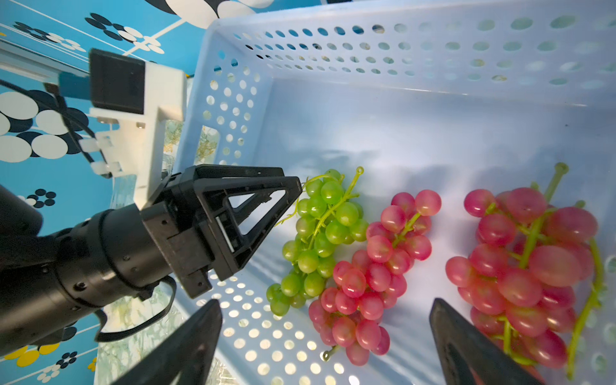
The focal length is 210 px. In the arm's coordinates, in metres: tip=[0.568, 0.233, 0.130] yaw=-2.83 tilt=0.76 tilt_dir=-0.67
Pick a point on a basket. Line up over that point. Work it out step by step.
Basket: pixel (452, 95)
Where the gripper would land: (364, 277)
Gap right in the picture ≈ 0.064 m
Gap up in the picture ≈ 0.129 m
Picture right, in the arm's axes = (cos(yaw), sin(yaw)) = (cos(-2.83), sin(-2.83)) = (-0.952, -0.307)
Picture up, in the arm's axes = (-sin(yaw), cos(yaw)) = (0.307, -0.952)
Move = gap right × picture right + gap up × picture up = 0.064 × (-0.952, -0.307) + 0.129 × (0.307, -0.952) = (-0.021, -0.142) m
Target = tip + move = (0.568, 0.233) + (-0.021, -0.142) = (0.547, 0.091) m
Distance to move = √((-0.021)² + (-0.142)²) = 0.144 m
Lined up already (within 0.02 m)? 0.144 ≥ 0.02, so no
